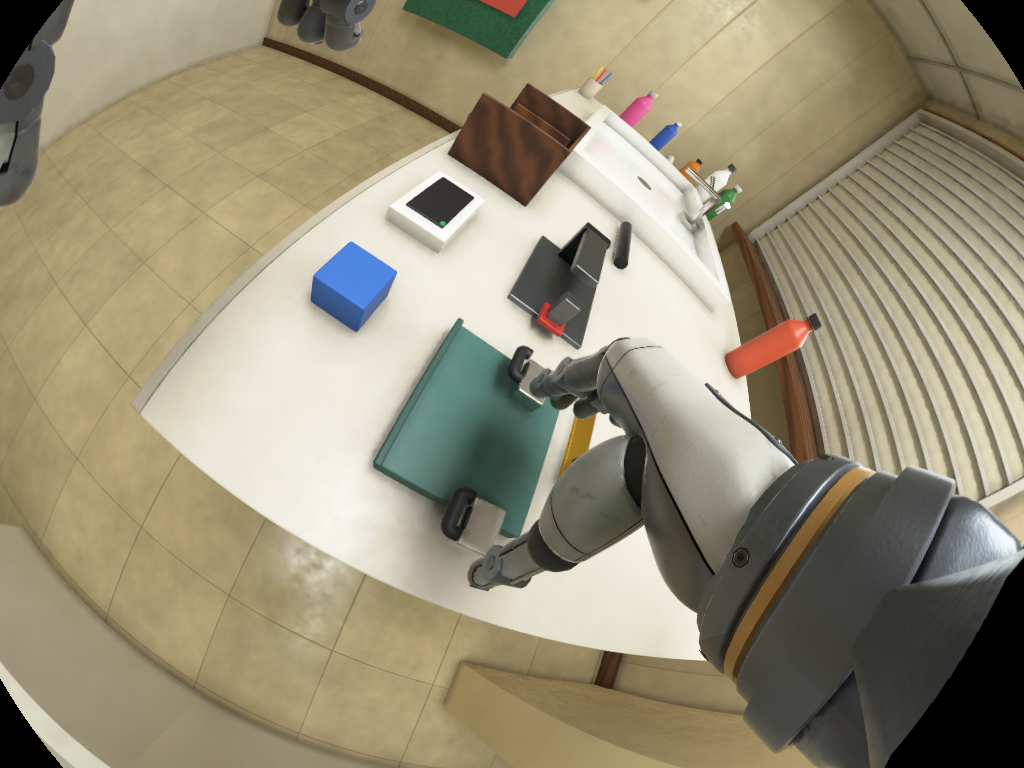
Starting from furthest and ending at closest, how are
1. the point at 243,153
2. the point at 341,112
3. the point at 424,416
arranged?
the point at 341,112 > the point at 243,153 > the point at 424,416

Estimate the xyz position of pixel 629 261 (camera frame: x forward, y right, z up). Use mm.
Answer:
(569, 203, 212)

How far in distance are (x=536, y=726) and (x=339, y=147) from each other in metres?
2.407

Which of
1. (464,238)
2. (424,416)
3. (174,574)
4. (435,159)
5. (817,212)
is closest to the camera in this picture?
(424,416)

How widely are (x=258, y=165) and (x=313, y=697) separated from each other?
2.088 metres

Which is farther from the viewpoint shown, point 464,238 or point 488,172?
point 488,172

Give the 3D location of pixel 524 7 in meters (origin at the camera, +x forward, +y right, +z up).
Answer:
(1.122, 0.066, 1.991)

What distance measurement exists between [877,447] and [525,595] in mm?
1242

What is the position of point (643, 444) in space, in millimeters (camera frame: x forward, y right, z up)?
(94, 37, -17)

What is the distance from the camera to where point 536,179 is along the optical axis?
0.426 metres

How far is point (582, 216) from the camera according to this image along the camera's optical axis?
0.548 meters

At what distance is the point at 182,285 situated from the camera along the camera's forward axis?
835 millimetres

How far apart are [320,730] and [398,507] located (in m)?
1.084

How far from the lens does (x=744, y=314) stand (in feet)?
5.258

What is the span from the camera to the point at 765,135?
1.352 metres

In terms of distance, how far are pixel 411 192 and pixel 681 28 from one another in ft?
6.987

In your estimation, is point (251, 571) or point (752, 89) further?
point (752, 89)

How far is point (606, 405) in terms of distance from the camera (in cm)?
12.4

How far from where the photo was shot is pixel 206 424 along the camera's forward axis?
6.98 inches

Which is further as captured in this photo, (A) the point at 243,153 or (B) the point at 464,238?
(A) the point at 243,153

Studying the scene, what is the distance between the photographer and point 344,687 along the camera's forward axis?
679mm

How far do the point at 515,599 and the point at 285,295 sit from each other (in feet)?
1.000

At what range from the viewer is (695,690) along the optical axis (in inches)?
29.51
